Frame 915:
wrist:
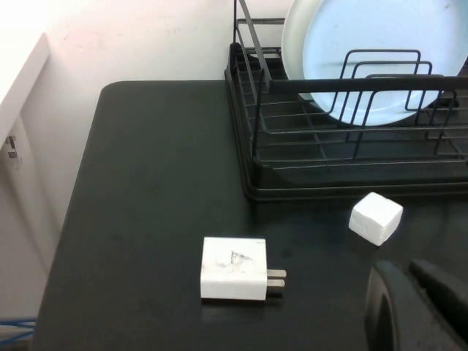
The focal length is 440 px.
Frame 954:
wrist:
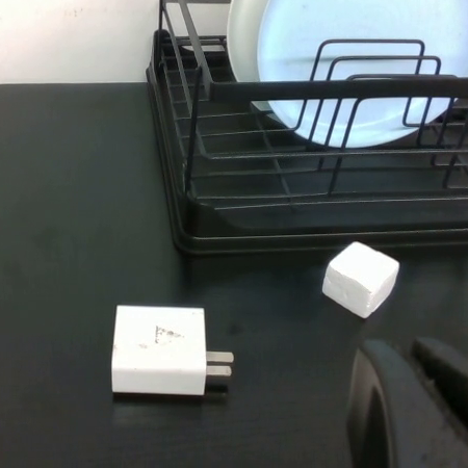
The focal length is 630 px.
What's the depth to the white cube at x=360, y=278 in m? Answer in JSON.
{"estimate_m": 0.417}
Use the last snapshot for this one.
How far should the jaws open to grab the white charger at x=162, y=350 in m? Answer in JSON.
{"estimate_m": 0.068}
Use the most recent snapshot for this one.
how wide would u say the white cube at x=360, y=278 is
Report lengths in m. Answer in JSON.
{"estimate_m": 0.045}
